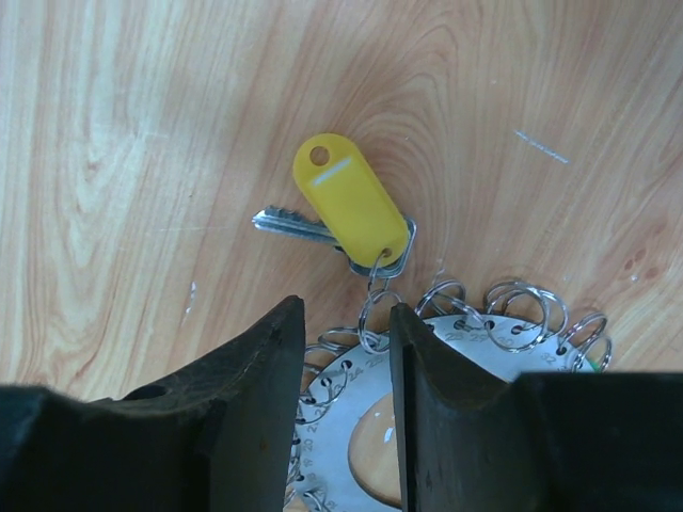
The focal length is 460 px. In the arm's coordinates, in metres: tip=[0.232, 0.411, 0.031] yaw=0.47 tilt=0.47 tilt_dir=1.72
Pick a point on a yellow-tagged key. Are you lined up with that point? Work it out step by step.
Yellow-tagged key: pixel (338, 184)
Where the gripper would land: (340, 284)
Gap right in the picture ≈ 0.000 m
Gap up in the picture ≈ 0.038 m
Picture right, in the arm's axes = (cos(yaw), sin(yaw)) = (cos(0.47), sin(0.47)) = (0.892, 0.453)
Picture up, in the arm's axes = (-sin(yaw), cos(yaw)) = (-0.453, 0.892)
Move = gap right * picture right + gap up * picture up = 0.000 * (0.892, 0.453) + 0.038 * (-0.453, 0.892) = (-0.017, 0.034) m
New position = tip + move = (0.232, 0.411) + (-0.017, 0.034) = (0.215, 0.445) m
Length of the move = sqrt((-0.017)^2 + 0.034^2) = 0.038 m
Lined up (within 0.02 m)? 0.038 >= 0.02, so no
